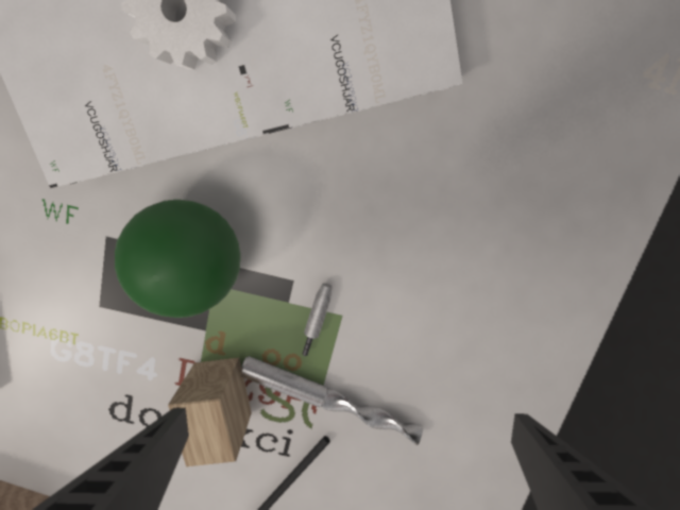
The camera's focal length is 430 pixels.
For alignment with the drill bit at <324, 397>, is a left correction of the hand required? yes
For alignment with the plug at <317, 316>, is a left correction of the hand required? yes
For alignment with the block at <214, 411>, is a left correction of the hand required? yes
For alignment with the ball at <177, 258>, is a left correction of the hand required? yes
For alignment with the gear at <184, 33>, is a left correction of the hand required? yes
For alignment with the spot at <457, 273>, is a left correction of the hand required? no
